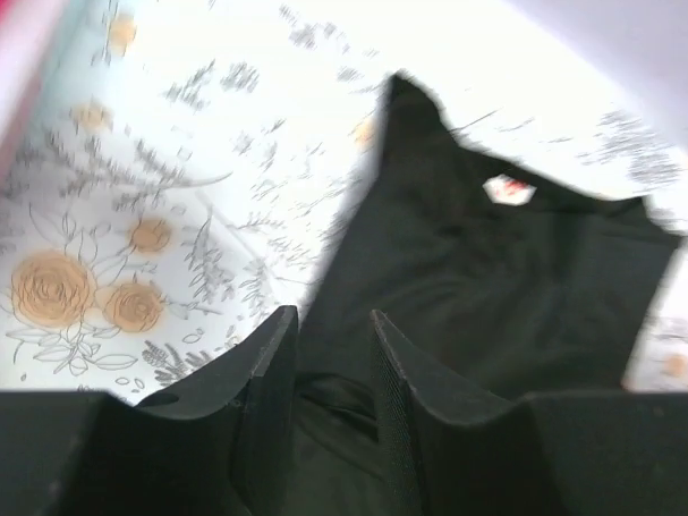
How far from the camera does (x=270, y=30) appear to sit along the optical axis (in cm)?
24.6

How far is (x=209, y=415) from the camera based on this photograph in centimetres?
6.0

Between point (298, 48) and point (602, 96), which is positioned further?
point (602, 96)

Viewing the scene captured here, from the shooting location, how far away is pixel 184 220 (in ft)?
0.783

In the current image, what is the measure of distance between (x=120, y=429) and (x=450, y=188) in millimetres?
248

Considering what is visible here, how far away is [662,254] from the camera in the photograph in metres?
0.311

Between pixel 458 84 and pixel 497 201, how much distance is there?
75 millimetres

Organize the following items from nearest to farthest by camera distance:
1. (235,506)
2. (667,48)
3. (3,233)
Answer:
1. (235,506)
2. (3,233)
3. (667,48)

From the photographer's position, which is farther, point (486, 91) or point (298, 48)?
point (486, 91)

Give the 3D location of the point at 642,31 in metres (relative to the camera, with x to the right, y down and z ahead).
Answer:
(0.174, -0.133, 0.264)

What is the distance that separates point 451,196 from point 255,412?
0.215 meters

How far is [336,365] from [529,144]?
0.609 feet

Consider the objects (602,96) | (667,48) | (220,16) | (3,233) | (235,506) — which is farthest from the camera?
(602,96)

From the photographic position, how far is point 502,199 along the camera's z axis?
0.283 m

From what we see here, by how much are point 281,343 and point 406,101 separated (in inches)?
7.59

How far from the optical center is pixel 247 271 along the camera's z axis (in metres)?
0.248

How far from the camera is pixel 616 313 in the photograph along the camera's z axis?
298 millimetres

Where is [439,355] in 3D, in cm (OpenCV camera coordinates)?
(5.7, 5.8, 26.7)

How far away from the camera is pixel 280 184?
250 millimetres

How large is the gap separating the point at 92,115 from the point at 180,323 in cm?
11.8

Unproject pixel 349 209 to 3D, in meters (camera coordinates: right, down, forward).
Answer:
(0.003, -0.028, 0.260)

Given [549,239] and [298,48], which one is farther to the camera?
[549,239]

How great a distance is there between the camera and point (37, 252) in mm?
222
